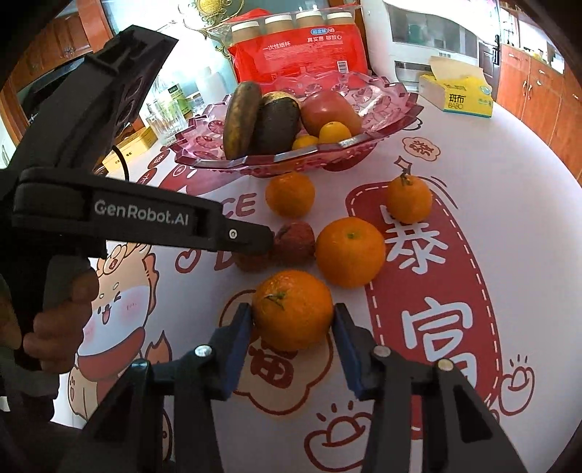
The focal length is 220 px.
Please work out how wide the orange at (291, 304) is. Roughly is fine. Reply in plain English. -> Maybe 0.04m.
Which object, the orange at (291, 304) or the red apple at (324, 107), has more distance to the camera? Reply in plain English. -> Farther: the red apple
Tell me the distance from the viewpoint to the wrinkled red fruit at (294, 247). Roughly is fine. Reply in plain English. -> Depth: 0.15m.
